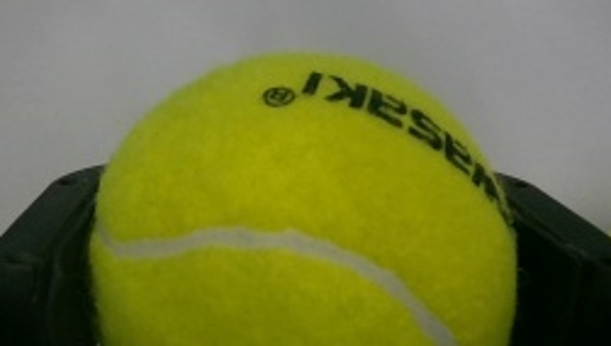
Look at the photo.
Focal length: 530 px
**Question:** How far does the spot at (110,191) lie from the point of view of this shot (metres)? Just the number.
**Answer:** 0.072

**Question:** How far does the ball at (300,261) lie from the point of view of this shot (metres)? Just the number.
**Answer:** 0.061

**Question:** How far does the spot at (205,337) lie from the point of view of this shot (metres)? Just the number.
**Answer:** 0.062

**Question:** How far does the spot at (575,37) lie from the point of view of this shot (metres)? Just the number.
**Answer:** 0.217

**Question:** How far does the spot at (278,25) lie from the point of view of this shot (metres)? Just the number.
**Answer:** 0.197

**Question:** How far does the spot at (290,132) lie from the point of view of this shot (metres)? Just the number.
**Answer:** 0.066

